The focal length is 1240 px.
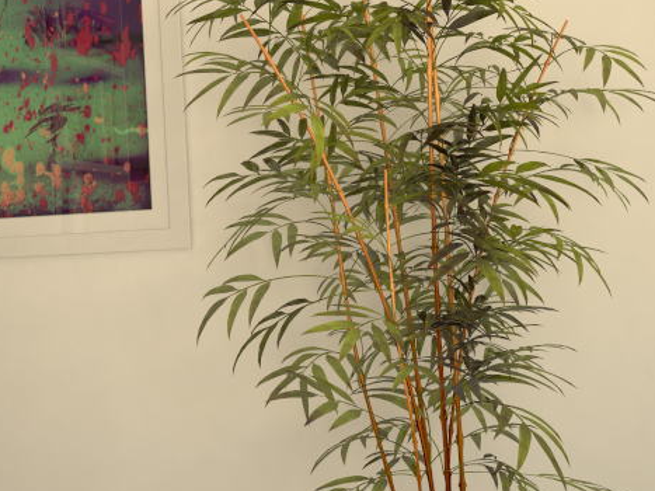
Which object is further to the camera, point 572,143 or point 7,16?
point 7,16

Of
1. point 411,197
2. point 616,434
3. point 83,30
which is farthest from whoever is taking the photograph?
point 83,30

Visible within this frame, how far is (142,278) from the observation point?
2684 millimetres

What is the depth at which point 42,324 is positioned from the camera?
2.73 meters

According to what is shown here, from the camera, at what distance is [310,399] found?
8.59 ft

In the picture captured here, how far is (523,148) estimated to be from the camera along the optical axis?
8.29 feet

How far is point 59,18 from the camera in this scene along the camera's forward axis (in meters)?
2.70

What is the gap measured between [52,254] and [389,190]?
87 cm

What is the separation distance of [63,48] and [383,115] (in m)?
0.88

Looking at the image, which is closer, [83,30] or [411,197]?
[411,197]

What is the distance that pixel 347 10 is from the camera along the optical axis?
2401 mm

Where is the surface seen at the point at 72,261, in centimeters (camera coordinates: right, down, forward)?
(-56, 4, 271)

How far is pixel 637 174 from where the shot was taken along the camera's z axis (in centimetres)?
249

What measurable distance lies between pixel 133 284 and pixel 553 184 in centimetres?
91

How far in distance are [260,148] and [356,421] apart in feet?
2.00

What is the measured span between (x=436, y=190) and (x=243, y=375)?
2.84ft

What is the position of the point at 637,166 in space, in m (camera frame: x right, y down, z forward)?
(0.60, -0.16, 2.48)

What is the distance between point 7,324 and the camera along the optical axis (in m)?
2.75

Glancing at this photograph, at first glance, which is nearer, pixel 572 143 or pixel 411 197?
pixel 411 197

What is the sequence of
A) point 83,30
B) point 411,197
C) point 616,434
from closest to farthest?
point 411,197 < point 616,434 < point 83,30

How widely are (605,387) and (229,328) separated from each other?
2.66ft

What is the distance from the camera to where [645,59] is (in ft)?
8.14

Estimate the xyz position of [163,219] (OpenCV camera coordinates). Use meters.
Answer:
(-0.35, -0.06, 2.66)
